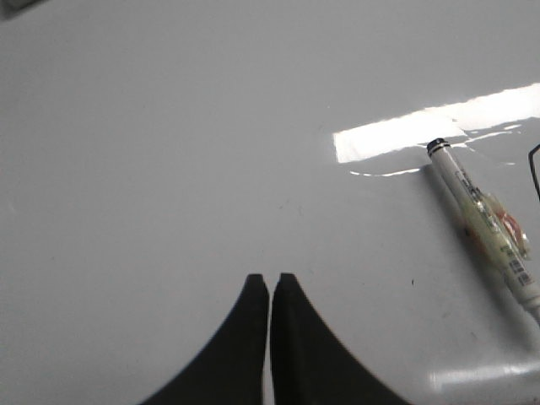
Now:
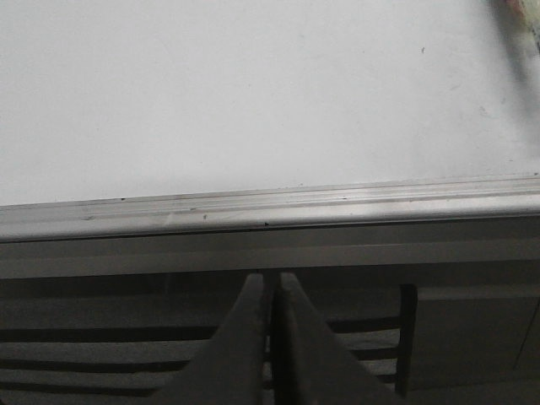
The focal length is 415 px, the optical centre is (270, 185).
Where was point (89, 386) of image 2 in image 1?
out of view
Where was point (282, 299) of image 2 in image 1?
on the gripper
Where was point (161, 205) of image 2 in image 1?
out of view
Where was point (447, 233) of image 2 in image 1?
out of view
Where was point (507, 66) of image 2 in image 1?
[487, 295]
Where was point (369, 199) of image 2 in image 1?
out of view
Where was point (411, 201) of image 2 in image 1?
out of view
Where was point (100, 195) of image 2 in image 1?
out of view
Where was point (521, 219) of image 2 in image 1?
out of view
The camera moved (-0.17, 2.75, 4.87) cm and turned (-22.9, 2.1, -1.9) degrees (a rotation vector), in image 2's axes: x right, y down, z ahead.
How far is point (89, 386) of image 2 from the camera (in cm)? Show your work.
In image 1: out of view, so can't triangulate
Depth ≈ 40.3 cm
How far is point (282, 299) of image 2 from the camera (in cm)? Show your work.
In image 1: it moves with the camera, so can't triangulate
Depth ≈ 9.6 cm
